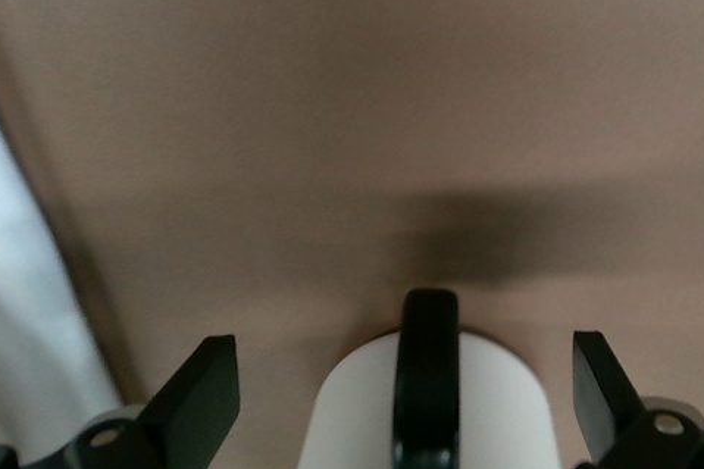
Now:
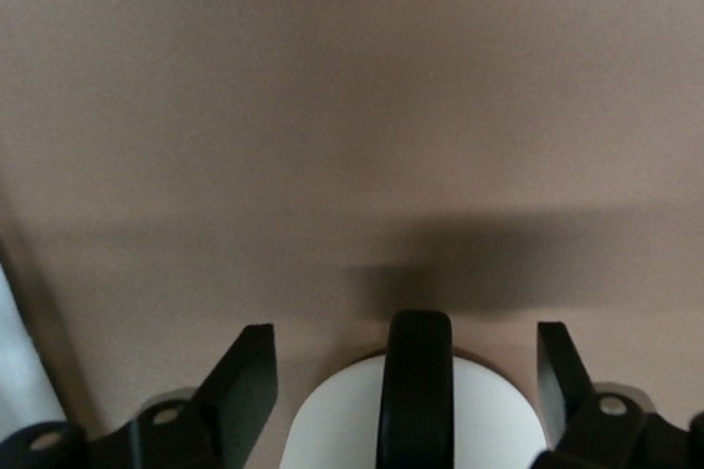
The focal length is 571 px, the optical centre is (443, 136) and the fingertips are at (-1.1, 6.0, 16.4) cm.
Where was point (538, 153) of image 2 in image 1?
[548, 132]
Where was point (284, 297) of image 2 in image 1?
[303, 269]
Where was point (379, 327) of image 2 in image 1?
[397, 302]
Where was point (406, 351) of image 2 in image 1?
[416, 335]
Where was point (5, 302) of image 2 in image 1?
[57, 271]
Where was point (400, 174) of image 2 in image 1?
[412, 152]
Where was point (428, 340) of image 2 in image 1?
[438, 323]
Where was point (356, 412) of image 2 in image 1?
[375, 396]
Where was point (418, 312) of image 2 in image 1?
[428, 291]
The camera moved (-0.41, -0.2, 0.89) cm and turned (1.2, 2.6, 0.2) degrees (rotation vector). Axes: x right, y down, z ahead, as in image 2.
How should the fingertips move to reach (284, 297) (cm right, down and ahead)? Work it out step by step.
Match in image 1: (303, 269)
Lens distortion: small
Without the rotation = (303, 269) rotated by (-1.2, -2.6, -0.2) degrees = (275, 284)
Disparity in y = 284 - 297 = -13 px
Pixels from centre = 284 - 136 = 148 px
Depth = (focal length · move down - pixels from centre · move ahead) / disparity = (571 · (-0.2) - 148 · 0.89) / (-13) = (-114.2 - 131.72) / (-13) = -245.92 / (-13) = 18.9 cm
Right of the camera = (x - centre x) · depth / focal length = (284 - 443) · 18.9 / 571 = -5.3 cm
Down from the camera = (y - centre y) · depth / focal length = (297 - 136) · 18.9 / 571 = 5.3 cm
From the fingertips = (right, down, depth) - fingertips = (-5.3, 5.3, 18.9) - (-1.1, 6.0, 16.4) = (-4.2, -0.7, 2.5) cm
Between the fingers? no
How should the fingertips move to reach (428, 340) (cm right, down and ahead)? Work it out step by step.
Match in image 1: (438, 323)
Lens distortion: small
Without the rotation = (438, 323) rotated by (-1.2, -2.6, -0.2) degrees = (413, 337)
Disparity in x = 413 - 428 = -15 px
Pixels from centre = 413 - 443 = -30 px
Depth = (focal length · move right - pixels from centre · move ahead) / disparity = (571 · (-0.41) - (-30) · 0.89) / (-15) = (-234.11 - (-26.7)) / (-15) = -207.41 / (-15) = 13.8 cm
Right of the camera = (x - centre x) · depth / focal length = (428 - 443) · 13.8 / 571 = -0.4 cm
Down from the camera = (y - centre y) · depth / focal length = (340 - 136) · 13.8 / 571 = 4.9 cm
From the fingertips = (right, down, depth) - fingertips = (-0.4, 4.9, 13.8) - (-1.1, 6.0, 16.4) = (0.7, -1.1, -2.6) cm
Between the fingers? maybe
